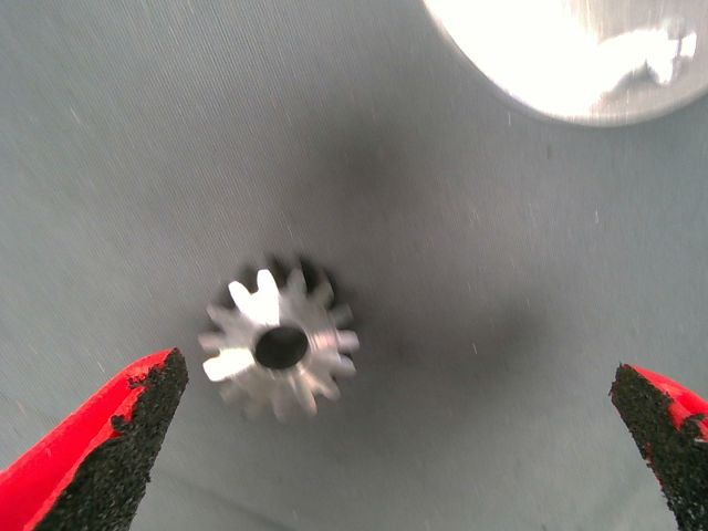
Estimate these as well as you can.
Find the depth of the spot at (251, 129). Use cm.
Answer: 12.2 centimetres
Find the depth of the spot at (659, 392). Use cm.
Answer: 8.2 centimetres
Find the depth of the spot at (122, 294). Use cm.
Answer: 12.5 centimetres
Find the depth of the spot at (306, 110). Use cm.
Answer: 12.4 centimetres
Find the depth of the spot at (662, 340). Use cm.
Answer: 16.6 centimetres
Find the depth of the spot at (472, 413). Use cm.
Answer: 15.6 centimetres
